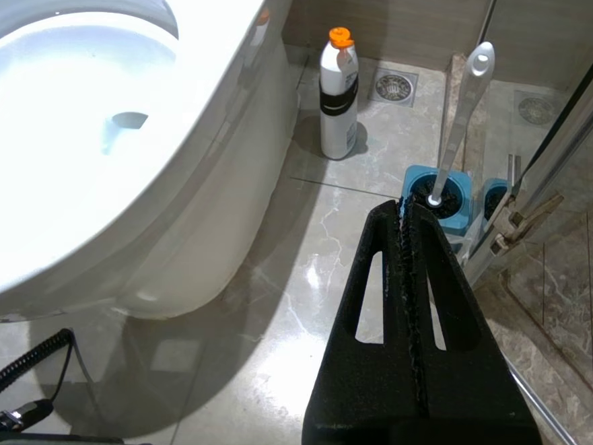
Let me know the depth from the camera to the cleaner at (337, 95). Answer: I'd say 69.9 centimeters.
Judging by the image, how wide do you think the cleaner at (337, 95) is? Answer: That'd be about 6.4 centimeters.
